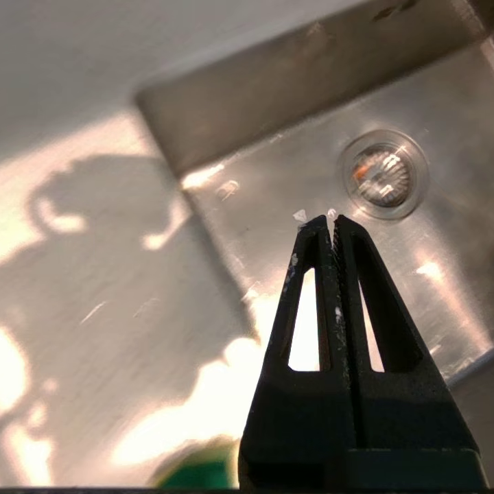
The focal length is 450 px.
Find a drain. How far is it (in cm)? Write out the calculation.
Pixel: (382, 158)
Endpoints: (383, 130), (383, 218)
Span in pixels = 218 - 130 = 88 px
Actual span ≈ 11.0 cm
Depth = focal length · actual span / span in pixels = 450 · 11.0 / 88 = 56.2 cm
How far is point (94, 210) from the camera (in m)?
0.282
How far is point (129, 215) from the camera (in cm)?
28.6
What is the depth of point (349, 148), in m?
0.536
